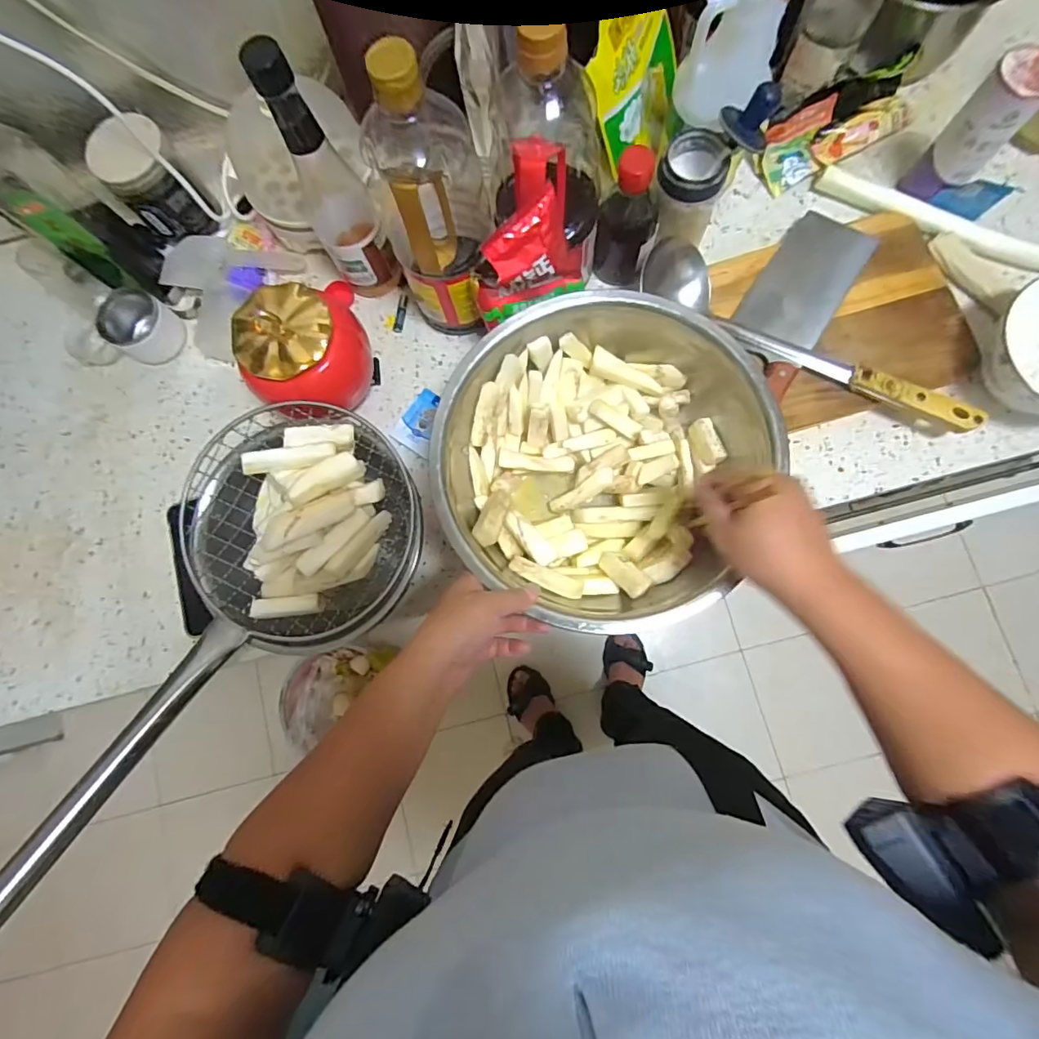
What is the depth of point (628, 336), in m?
0.421
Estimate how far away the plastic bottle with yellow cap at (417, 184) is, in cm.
45.1
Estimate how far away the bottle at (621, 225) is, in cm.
50.4
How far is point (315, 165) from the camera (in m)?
0.448
